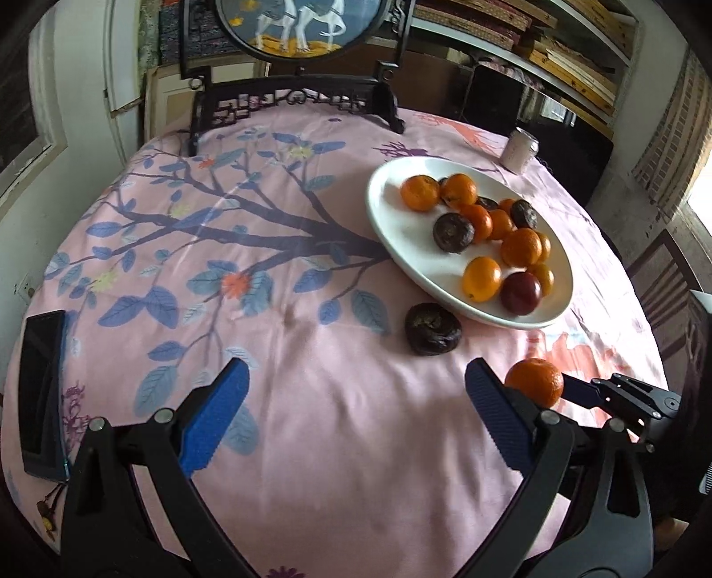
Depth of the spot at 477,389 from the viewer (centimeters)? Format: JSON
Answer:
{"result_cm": 10.0}
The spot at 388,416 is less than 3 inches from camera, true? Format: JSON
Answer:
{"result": false}
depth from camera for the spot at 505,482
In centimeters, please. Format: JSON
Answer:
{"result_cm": 13.7}
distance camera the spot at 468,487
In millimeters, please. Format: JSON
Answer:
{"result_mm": 135}
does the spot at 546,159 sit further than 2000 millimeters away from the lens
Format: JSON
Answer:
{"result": false}
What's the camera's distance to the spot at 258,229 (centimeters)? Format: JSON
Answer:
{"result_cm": 24.8}
